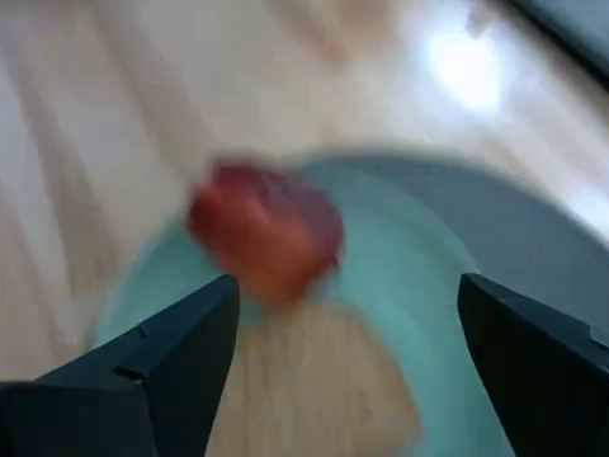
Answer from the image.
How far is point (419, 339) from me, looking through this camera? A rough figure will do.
23 cm
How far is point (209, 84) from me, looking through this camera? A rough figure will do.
31 cm
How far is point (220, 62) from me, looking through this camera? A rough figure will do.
33 cm
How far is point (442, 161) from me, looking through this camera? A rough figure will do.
30 cm
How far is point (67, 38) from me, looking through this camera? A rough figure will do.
32 cm
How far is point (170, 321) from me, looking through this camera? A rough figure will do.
8 cm
